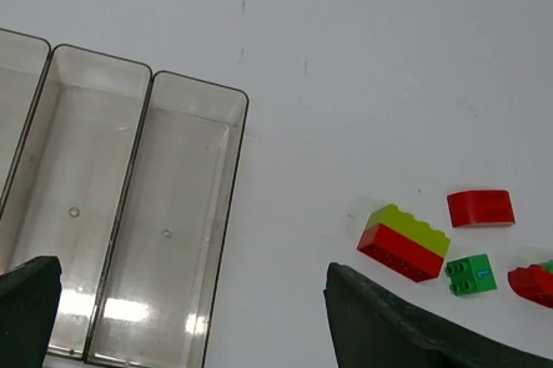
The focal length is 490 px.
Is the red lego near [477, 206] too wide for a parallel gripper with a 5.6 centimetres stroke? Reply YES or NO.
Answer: NO.
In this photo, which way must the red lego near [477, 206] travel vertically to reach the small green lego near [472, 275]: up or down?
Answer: Down.
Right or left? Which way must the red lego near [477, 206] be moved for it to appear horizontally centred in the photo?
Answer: Left.
